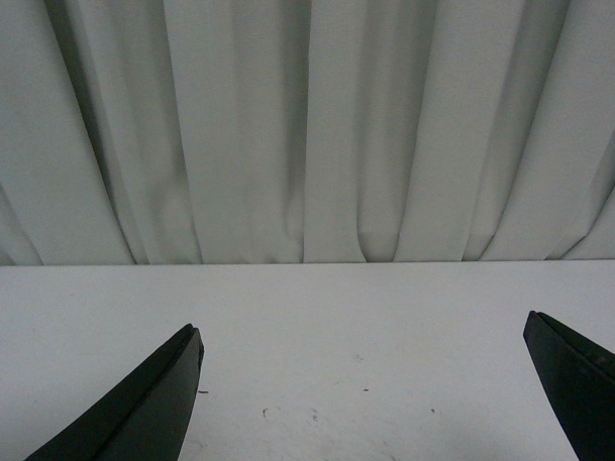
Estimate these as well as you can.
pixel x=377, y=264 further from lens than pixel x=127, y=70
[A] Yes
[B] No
A
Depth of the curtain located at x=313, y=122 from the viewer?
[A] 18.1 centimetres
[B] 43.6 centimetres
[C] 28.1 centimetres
B
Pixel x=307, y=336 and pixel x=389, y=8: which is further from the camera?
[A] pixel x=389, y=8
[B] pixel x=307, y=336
B
